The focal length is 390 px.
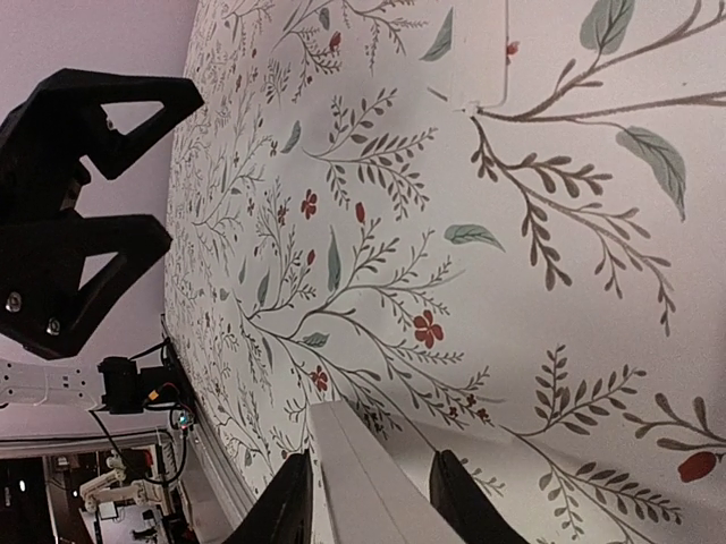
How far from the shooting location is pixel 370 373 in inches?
6.66

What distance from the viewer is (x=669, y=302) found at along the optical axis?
0.074 metres

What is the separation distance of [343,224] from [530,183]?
0.098 metres

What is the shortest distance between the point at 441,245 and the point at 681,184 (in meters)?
0.082

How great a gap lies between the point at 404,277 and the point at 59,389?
0.516 meters

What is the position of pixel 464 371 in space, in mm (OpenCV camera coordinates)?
(34, 35, 127)

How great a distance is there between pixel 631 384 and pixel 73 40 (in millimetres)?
878

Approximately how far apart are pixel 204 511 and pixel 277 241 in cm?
60.1

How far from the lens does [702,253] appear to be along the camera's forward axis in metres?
0.067

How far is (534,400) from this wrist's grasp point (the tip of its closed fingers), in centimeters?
5.3

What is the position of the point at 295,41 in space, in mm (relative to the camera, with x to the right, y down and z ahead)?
(-47, -154, 227)

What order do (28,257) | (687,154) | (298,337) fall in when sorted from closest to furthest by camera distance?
(687,154)
(28,257)
(298,337)

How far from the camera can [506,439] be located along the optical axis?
0.368 feet

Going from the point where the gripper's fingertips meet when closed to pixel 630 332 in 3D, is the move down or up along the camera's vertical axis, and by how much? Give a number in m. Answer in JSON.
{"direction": "up", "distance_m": 0.037}

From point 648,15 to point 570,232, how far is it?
6.7 centimetres

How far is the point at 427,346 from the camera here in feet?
0.464

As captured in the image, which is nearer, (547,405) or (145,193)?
(547,405)

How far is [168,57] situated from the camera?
61.5 centimetres

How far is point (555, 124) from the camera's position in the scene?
3.82 inches

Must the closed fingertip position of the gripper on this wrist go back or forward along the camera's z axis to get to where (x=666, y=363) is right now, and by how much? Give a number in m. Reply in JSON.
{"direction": "back", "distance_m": 0.020}

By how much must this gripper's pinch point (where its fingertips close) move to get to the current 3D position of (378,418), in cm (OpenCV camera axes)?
(0.5, 1.4, 7.2)

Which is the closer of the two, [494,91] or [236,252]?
[494,91]

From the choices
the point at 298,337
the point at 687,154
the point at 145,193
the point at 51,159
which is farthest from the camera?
the point at 145,193

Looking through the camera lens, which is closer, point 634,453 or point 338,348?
point 634,453

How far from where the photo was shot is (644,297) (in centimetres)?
7.9

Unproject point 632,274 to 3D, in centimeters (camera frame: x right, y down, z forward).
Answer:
(6.7, 0.1, 8.2)

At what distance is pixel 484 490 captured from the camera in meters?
0.118
